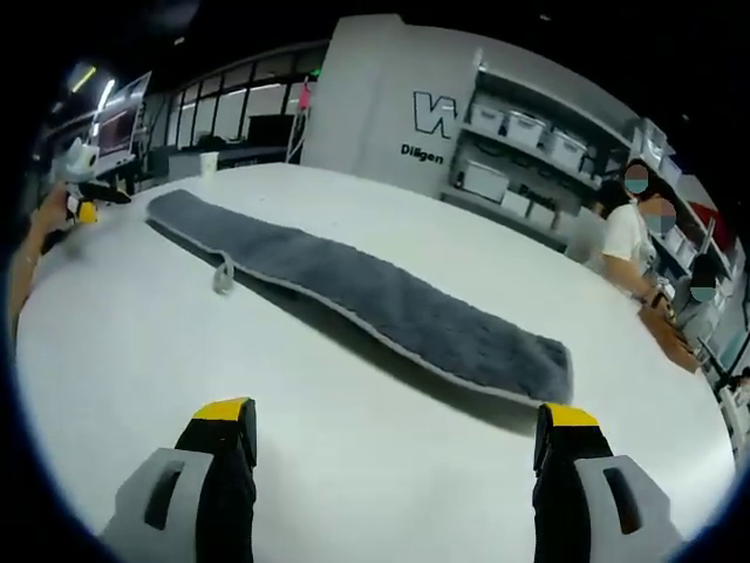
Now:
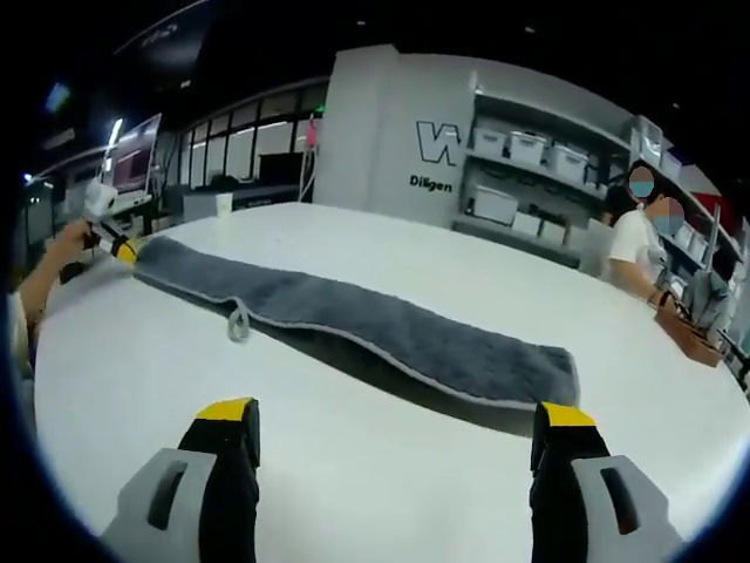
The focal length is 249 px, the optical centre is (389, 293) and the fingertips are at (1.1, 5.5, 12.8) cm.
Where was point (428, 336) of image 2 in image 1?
[419, 309]
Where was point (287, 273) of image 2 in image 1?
[284, 229]
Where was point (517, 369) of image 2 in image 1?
[512, 356]
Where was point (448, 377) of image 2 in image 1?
[435, 355]
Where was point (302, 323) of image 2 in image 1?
[286, 281]
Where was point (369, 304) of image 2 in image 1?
[363, 268]
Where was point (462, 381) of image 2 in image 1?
[449, 361]
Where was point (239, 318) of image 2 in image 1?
[225, 271]
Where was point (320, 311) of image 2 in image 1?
[309, 270]
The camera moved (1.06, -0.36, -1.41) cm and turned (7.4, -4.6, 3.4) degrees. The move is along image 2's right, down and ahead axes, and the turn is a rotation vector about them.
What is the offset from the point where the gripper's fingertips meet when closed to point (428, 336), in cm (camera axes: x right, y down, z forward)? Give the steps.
Same point in image 1: (419, 309)
Lens distortion: small
Corrected for the turn = (419, 309) rotated by (-7.4, 4.6, -3.4) degrees = (442, 340)
Parallax in x = 442 - 428 = 14 px
Pixels from centre = 442 - 389 = 53 px
Depth = (focal length * move right - pixels from centre * move ahead) / parallax = (249 * 1.06 - 53 * (-1.41)) / 14 = (263.94 - (-74.73)) / 14 = 338.67 / 14 = 24.2 cm
Right of the camera ≈ 3.9 cm
Down from the camera ≈ 4.3 cm
Offset = (right, down, depth) - fingertips = (3.9, 4.3, 24.2) - (1.1, 5.5, 12.8) = (2.8, -1.2, 11.4) cm
Between the fingers? no
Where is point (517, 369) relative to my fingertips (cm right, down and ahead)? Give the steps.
Same point in image 1: (512, 356)
Lens distortion: too large to triangulate
Estimated depth ≈ 20.2 cm
Right of the camera ≈ 11.9 cm
Down from the camera ≈ 7.1 cm
Offset = (right, down, depth) - fingertips = (11.9, 7.1, 20.2) - (1.1, 5.5, 12.8) = (10.8, 1.6, 7.4) cm
Between the fingers? no
